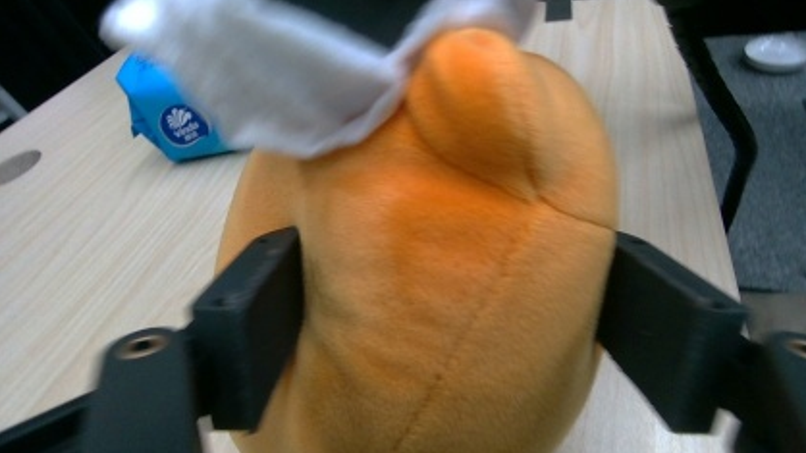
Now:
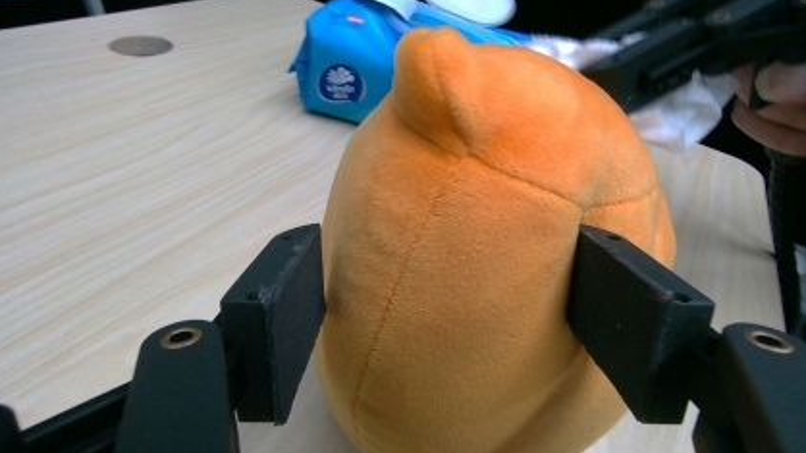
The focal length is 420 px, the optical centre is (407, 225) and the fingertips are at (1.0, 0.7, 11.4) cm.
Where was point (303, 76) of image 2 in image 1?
[149, 133]
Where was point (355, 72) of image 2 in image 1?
[187, 107]
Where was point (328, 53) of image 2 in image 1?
[154, 101]
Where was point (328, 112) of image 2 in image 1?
[193, 155]
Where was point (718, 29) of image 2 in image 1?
out of view
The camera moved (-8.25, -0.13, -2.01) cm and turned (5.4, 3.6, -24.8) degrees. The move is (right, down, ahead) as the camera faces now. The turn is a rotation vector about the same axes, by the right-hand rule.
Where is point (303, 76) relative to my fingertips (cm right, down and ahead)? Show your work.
In image 1: (149, 133)
Lens distortion: small
With the camera's turn undone = (149, 133) rotated by (-5.4, -3.6, 24.8) degrees = (176, 64)
Disparity in x = 176 - 303 = -127 px
Pixels from centre = 176 - 407 = -231 px
Depth = (focal length × move right - pixels from centre × move ahead) / disparity = (420 × (-8.25) - (-231) × (-2.01)) / (-127) = (-3465 - 464.31) / (-127) = -3929.31 / (-127) = 30.9 cm
Right of the camera = (x - centre x) × depth / focal length = (303 - 407) × 30.9 / 420 = -7.7 cm
Down from the camera = (y - centre y) × depth / focal length = (76 - 225) × 30.9 / 420 = -11.0 cm
From the fingertips = (right, down, depth) - fingertips = (-7.7, -11.0, 30.9) - (1.0, 0.7, 11.4) = (-8.7, -11.7, 19.5) cm
Is that point where the fingertips would close? no
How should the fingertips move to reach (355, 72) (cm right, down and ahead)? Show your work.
In image 1: (187, 107)
Lens distortion: small
With the camera's turn undone = (187, 107) rotated by (-5.4, -3.6, 24.8) degrees = (223, 59)
Disparity in x = 223 - 355 = -132 px
Pixels from centre = 223 - 407 = -184 px
Depth = (focal length × move right - pixels from centre × move ahead) / disparity = (420 × (-8.25) - (-184) × (-2.01)) / (-132) = (-3465 - 369.84) / (-132) = -3834.84 / (-132) = 29.1 cm
Right of the camera = (x - centre x) × depth / focal length = (355 - 407) × 29.1 / 420 = -3.6 cm
Down from the camera = (y - centre y) × depth / focal length = (72 - 225) × 29.1 / 420 = -10.6 cm
From the fingertips = (right, down, depth) - fingertips = (-3.6, -10.6, 29.1) - (1.0, 0.7, 11.4) = (-4.6, -11.3, 17.7) cm
Is that point where the fingertips would close? no
